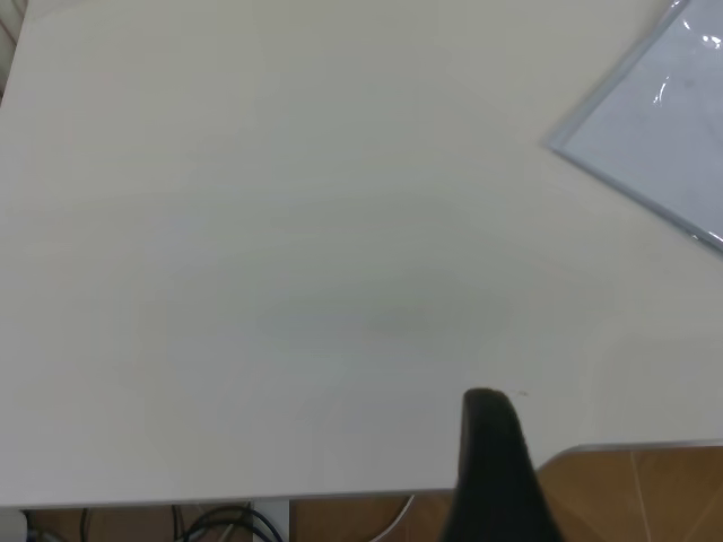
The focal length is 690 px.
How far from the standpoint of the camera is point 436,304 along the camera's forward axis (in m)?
0.502

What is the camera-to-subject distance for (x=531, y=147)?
557 millimetres

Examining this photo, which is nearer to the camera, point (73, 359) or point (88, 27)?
point (73, 359)

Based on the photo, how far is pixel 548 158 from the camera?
552 millimetres

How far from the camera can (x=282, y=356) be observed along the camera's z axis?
1.606 ft

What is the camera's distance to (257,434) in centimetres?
46.7

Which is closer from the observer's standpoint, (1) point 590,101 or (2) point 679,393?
(2) point 679,393

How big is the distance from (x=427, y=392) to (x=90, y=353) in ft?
0.788

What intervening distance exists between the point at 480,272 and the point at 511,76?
0.615 ft

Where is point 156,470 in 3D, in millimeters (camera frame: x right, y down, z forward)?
(-140, 126, 460)

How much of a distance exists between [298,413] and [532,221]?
22.7 centimetres

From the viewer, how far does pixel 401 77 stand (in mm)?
592

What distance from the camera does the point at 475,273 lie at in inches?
20.14

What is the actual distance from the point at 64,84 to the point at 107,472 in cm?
34.1

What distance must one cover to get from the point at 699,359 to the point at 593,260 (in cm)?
9.8

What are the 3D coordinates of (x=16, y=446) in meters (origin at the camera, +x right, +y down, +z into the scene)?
(-0.238, 0.113, 0.471)

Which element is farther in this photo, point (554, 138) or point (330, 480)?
point (554, 138)

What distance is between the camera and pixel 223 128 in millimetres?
577

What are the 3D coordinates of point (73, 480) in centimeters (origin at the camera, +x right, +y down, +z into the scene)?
(-19.4, 13.3, 45.9)

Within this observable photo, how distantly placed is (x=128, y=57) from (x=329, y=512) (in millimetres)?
826

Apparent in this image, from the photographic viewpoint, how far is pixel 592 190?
53.9 cm
